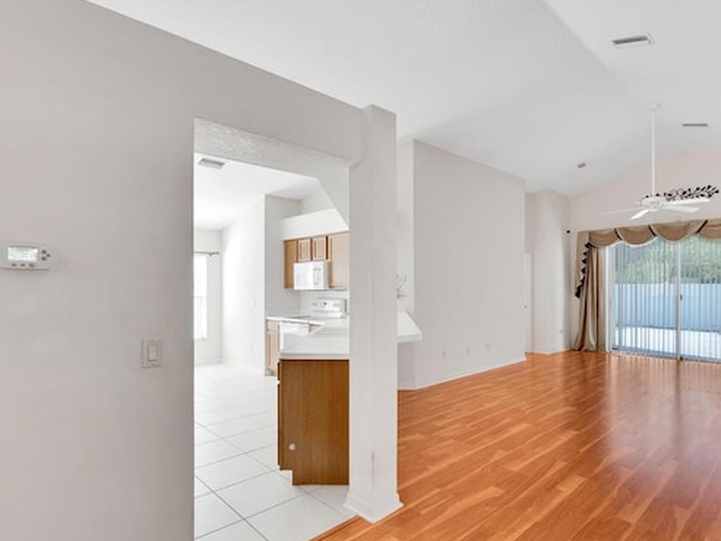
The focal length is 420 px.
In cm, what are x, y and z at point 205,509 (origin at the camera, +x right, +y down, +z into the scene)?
(-96, 150, 262)

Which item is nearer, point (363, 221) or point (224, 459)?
point (363, 221)

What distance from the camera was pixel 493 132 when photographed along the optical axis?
5426 mm

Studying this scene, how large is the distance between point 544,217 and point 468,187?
274 centimetres

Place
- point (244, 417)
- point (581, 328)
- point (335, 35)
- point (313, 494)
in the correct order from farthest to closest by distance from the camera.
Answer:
point (581, 328)
point (244, 417)
point (335, 35)
point (313, 494)

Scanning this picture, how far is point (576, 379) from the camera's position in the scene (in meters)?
5.74

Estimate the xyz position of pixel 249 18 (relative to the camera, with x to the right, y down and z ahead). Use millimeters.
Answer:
(-763, -1754, 3015)

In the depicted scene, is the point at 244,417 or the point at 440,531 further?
the point at 244,417

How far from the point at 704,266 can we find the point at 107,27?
28.4ft

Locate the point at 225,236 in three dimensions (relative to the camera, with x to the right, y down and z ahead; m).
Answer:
(-2.54, -0.64, 8.17)

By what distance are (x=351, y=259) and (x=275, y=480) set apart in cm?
171

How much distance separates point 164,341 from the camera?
1.79m

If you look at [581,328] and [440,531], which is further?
[581,328]

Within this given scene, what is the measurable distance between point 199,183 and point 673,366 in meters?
7.87

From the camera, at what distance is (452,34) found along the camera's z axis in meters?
3.40

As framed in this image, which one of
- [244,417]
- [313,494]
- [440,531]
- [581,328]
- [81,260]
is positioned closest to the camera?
[81,260]

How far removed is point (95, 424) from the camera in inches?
64.0

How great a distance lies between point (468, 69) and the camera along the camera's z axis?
13.0ft

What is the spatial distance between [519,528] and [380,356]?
4.08 feet

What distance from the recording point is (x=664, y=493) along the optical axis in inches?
102

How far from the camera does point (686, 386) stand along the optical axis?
5238mm

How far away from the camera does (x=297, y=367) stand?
2.91 metres

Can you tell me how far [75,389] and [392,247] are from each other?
5.64 feet
